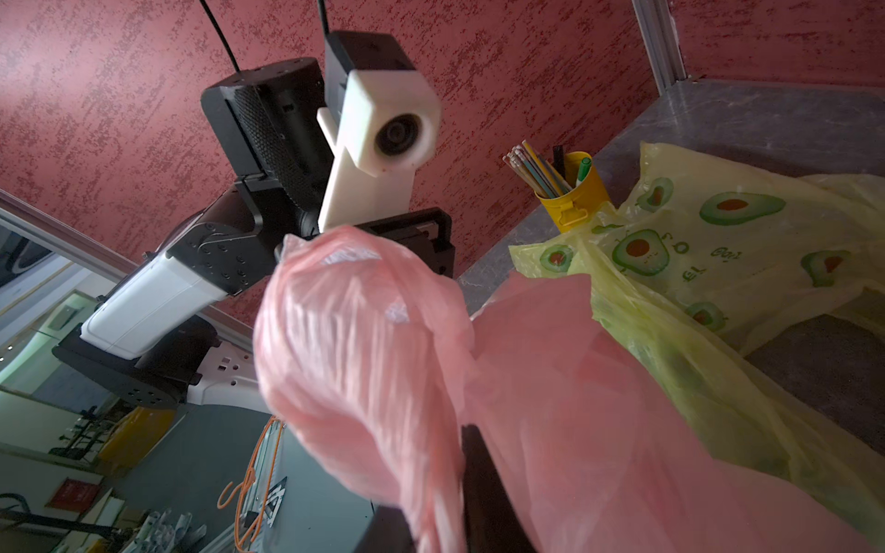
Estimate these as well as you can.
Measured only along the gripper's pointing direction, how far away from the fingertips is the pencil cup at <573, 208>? 39.4 centimeters.
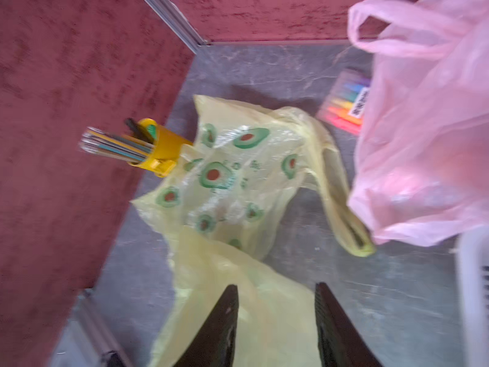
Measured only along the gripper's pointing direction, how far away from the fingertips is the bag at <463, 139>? 10.7 centimeters.
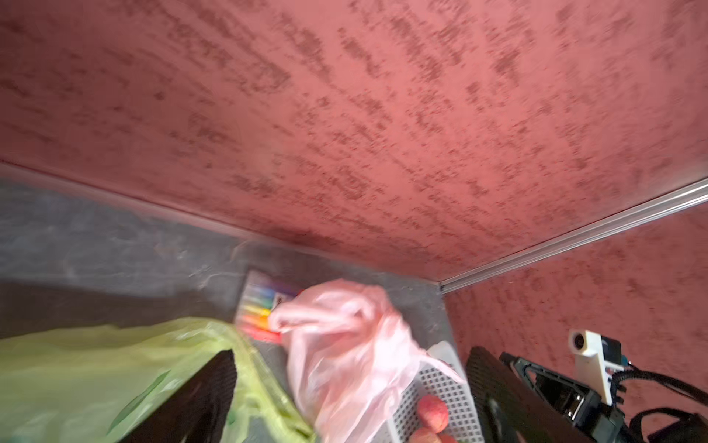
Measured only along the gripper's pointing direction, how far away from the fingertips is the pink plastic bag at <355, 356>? 17.0 centimeters.
